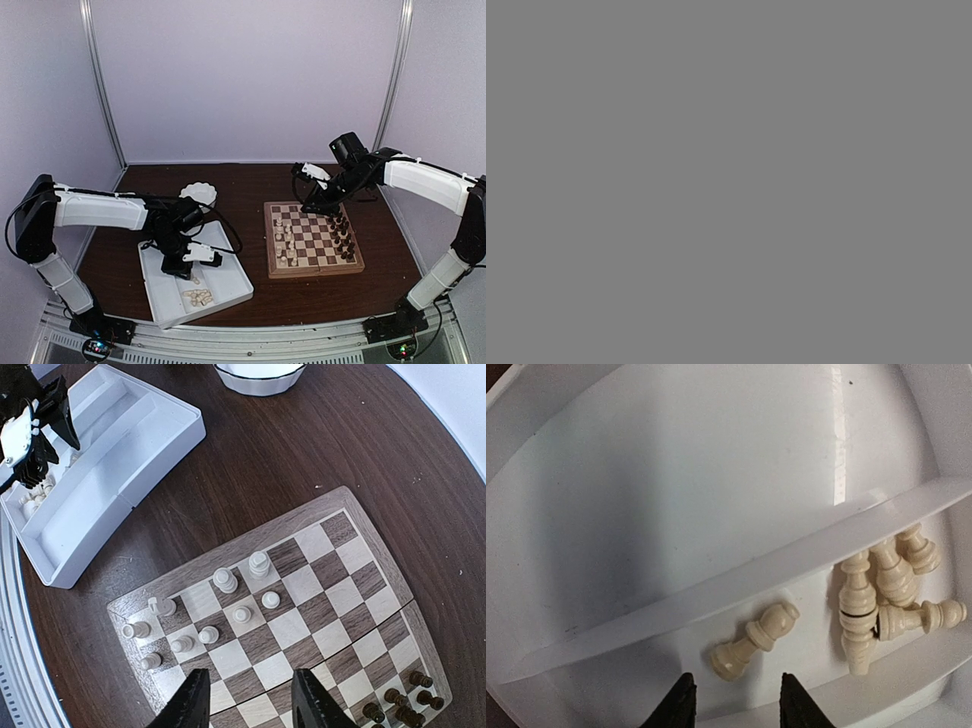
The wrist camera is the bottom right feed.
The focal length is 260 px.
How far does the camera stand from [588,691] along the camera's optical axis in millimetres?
126

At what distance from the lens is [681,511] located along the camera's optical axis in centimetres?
9.5

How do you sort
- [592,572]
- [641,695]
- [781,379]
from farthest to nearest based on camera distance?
[641,695]
[592,572]
[781,379]

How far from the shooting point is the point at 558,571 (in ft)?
0.339

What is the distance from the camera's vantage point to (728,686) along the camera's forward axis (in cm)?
11.9

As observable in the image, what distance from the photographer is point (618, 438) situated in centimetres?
8.7

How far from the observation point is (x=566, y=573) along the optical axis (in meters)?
0.104

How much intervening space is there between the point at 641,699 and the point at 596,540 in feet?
0.304

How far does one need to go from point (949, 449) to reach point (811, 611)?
0.095 m

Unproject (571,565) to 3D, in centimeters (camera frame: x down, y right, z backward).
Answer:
(0.5, -7.7, -10.2)

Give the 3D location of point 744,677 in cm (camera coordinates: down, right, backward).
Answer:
(6.1, 0.4, -11.7)

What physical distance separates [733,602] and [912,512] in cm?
6.7

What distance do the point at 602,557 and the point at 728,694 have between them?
9.2 centimetres

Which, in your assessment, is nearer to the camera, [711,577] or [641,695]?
[711,577]

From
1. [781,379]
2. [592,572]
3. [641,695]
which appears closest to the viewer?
[781,379]

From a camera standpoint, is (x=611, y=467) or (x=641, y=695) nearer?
(x=611, y=467)

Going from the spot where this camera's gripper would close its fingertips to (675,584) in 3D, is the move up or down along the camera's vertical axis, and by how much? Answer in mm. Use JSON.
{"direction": "up", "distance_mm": 40}

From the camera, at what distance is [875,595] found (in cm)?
9.2

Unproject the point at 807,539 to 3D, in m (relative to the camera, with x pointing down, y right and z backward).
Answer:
(-0.005, 0.028, -0.095)

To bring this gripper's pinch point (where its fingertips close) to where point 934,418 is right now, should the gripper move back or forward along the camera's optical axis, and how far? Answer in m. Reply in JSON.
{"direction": "back", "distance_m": 0.018}

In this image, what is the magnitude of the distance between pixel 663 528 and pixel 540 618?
0.308ft

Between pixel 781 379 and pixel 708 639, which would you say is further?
pixel 708 639

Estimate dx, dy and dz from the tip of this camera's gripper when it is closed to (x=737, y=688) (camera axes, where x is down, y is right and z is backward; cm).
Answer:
(1.6, 0.0, -2.6)

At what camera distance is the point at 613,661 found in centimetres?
11.7

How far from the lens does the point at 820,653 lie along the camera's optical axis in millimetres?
112

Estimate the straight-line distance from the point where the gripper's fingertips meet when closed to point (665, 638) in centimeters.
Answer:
4.1

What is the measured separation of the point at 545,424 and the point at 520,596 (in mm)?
94
